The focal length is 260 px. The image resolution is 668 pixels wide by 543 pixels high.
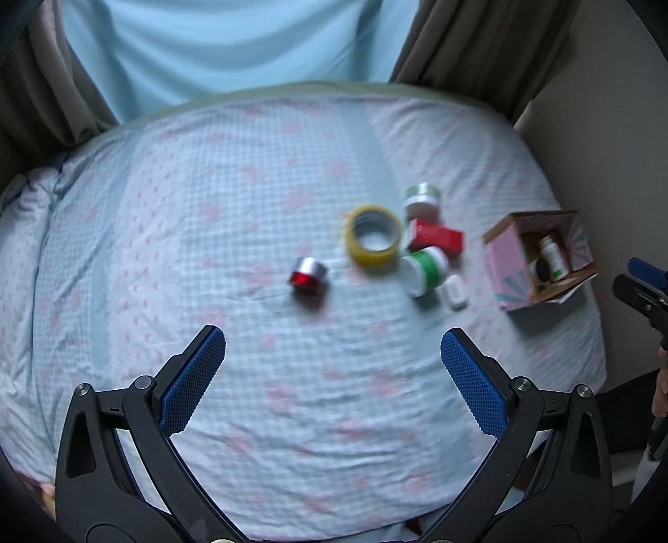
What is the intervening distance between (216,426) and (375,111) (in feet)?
2.726

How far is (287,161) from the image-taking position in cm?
53.3

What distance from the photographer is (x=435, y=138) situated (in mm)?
637

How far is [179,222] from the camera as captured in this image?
1.446ft

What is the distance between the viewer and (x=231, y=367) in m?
0.354

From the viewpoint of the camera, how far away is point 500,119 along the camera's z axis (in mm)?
764

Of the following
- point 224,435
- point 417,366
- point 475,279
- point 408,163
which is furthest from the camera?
point 408,163

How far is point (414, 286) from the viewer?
42.3 cm

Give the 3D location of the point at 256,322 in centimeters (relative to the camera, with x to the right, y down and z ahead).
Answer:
(-12.2, 9.9, 38.8)

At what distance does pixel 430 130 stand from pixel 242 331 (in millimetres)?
711

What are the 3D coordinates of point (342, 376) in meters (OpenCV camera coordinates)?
(0.014, 0.181, 0.369)

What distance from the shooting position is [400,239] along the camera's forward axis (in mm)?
447

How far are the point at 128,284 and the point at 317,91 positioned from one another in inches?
28.44

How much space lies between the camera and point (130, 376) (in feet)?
1.025

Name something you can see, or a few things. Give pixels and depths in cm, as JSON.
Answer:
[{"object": "red box", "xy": [435, 237], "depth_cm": 46.7}, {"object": "pink open box", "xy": [505, 259], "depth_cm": 44.2}, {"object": "pale green lid", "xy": [423, 199], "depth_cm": 47.5}, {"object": "green tape roll", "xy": [427, 270], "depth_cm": 40.7}, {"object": "bed", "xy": [209, 217], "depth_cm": 45.3}, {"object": "yellow tape roll", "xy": [373, 240], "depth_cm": 47.4}]

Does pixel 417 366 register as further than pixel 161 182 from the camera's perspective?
No

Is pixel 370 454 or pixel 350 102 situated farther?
pixel 350 102

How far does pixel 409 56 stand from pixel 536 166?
604 mm
